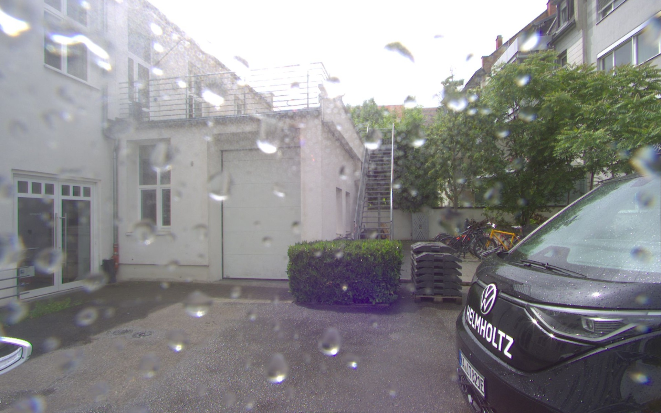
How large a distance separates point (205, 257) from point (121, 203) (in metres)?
2.84

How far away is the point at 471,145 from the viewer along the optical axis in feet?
44.0

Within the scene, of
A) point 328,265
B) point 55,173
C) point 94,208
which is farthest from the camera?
point 94,208

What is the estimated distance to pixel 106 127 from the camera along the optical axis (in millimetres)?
8778

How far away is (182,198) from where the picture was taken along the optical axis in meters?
8.68

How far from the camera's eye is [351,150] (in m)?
11.5

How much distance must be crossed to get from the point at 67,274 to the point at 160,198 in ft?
9.99

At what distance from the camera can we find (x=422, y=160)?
17856mm

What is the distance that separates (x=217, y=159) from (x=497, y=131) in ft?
36.4

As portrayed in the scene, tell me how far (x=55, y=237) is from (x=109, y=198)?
1.85 meters

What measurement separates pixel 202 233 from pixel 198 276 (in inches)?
42.3

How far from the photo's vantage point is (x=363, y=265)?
5704mm

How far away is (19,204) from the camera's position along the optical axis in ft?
22.7

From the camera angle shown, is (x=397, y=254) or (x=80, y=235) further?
(x=80, y=235)

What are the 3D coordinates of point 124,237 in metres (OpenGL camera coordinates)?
(-5.53, -0.65, -9.04)

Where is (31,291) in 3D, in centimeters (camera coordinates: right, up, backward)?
(-636, -160, -718)

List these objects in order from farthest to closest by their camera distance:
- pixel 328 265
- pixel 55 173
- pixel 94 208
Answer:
pixel 94 208, pixel 55 173, pixel 328 265

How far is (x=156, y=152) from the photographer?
971 centimetres

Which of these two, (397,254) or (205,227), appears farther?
(205,227)

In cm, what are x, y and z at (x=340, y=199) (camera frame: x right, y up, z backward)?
(30, 41, -1081)

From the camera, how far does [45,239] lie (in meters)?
9.64

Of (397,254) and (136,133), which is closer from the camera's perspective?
(397,254)

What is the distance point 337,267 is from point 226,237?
4.48m
